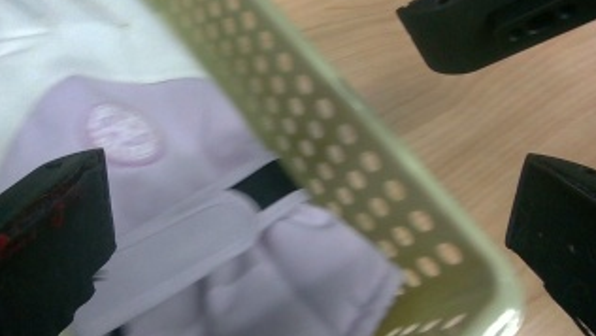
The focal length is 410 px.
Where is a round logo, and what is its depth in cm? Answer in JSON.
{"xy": [119, 131], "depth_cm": 15.1}
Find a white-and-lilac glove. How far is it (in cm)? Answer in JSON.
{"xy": [46, 70], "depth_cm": 15.7}
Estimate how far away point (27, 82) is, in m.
0.153
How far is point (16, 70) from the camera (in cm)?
15.6
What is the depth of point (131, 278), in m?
0.127
